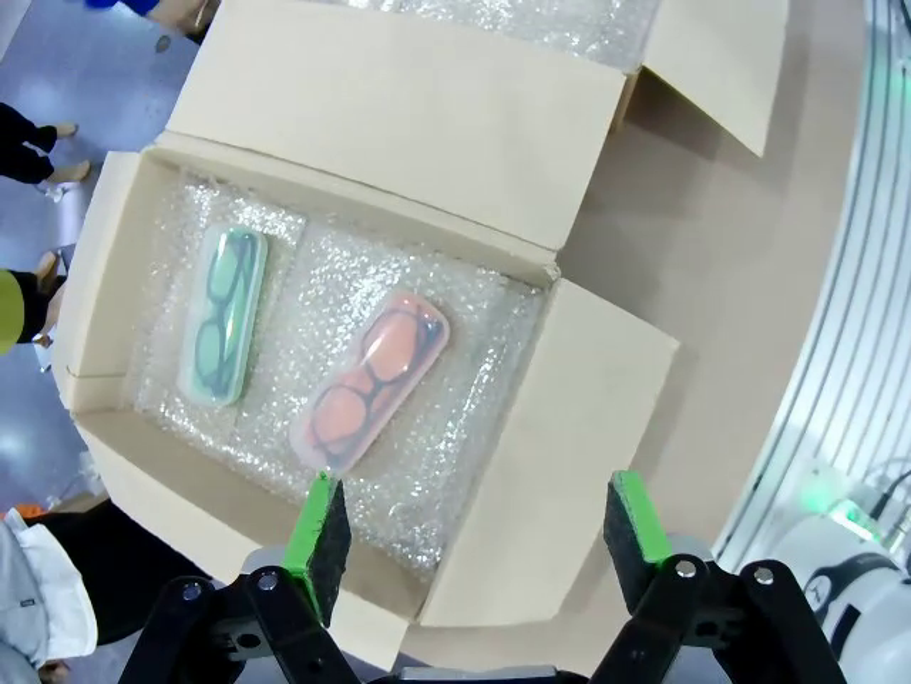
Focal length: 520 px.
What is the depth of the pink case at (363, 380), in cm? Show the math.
Real size ~ 5.9 cm
Endpoints: (344, 365), (398, 407)
Apparent size = sqrt((398 - 344)**2 + (407 - 365)**2) = 68 px
Distance = focal length * real size / apparent size = 520 * 5.9 / 68 = 45.1 cm
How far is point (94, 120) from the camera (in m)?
1.668
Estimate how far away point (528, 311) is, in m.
0.402
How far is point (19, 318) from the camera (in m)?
1.340
